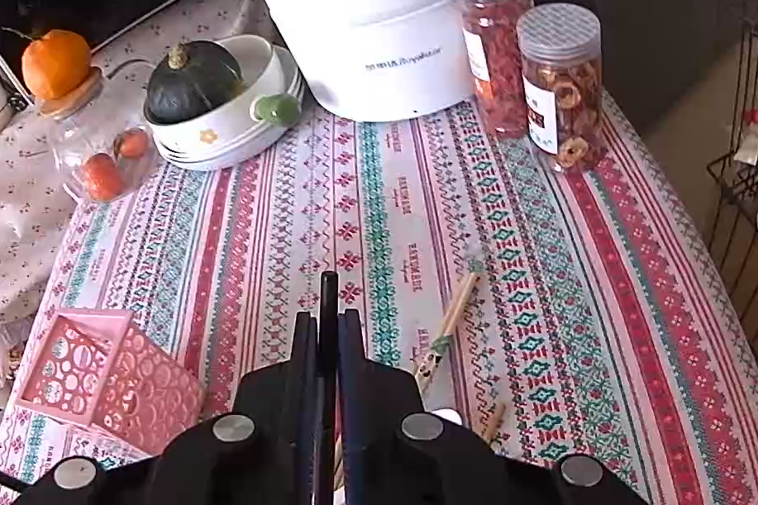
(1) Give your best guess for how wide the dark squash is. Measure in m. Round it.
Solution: Around 0.10m, I'd say.
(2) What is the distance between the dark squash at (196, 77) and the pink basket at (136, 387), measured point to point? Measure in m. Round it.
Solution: Straight line: 0.30m.
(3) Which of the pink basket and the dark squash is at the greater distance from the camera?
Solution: It would be the dark squash.
